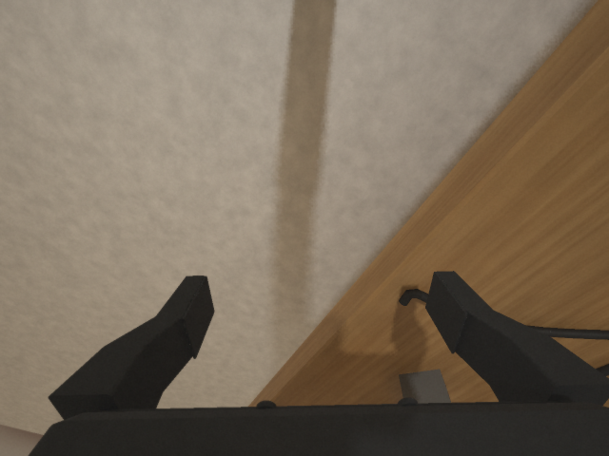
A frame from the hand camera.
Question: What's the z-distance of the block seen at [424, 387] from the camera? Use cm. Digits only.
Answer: 20.9

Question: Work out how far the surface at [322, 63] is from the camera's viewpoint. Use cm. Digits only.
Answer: 79.6

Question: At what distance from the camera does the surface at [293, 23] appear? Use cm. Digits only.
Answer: 74.9

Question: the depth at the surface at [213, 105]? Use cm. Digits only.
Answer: 89.3

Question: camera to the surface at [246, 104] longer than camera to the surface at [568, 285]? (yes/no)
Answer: Yes

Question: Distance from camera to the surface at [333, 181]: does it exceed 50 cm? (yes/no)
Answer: Yes

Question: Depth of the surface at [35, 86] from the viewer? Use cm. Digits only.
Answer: 91.1

